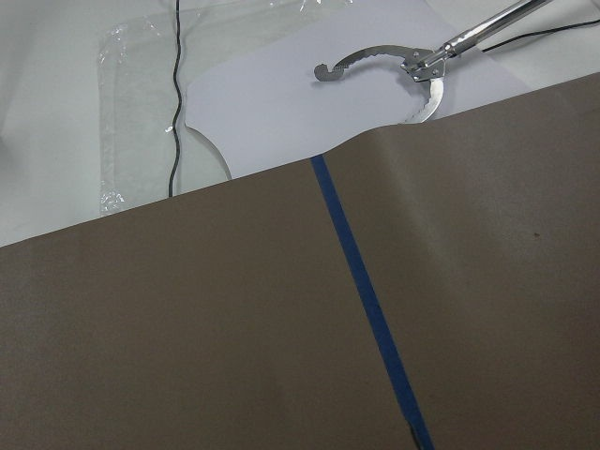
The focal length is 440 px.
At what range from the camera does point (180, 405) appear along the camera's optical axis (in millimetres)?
265

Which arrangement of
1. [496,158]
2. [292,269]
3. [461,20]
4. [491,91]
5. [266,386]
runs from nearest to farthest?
1. [266,386]
2. [292,269]
3. [496,158]
4. [491,91]
5. [461,20]

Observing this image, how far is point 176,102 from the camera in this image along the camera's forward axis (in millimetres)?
543

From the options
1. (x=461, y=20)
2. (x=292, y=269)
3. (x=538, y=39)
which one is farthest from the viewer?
(x=461, y=20)

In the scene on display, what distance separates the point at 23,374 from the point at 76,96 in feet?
1.351

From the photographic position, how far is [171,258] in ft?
1.033

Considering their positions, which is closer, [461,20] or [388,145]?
[388,145]

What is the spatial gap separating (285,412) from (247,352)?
43mm

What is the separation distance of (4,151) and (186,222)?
371 mm

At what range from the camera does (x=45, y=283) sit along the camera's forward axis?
31.7 centimetres

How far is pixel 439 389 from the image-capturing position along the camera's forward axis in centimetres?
25.2

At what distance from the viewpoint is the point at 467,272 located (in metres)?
0.283

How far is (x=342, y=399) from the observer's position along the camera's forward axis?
0.255 metres

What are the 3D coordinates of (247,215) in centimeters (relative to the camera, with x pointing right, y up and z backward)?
(-4.0, 0.9, -32.4)

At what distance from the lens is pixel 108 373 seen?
28.0 cm

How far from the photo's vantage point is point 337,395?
0.257m

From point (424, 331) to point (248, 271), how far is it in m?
0.122

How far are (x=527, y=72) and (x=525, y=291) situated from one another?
0.342 meters

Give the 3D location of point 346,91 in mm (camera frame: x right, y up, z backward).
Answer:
(54, 160, -513)

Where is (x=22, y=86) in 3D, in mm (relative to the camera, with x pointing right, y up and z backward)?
(-385, 195, -600)

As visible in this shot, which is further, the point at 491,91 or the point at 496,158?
the point at 491,91

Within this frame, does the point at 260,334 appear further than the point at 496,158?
No

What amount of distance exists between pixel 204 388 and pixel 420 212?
18.5 cm
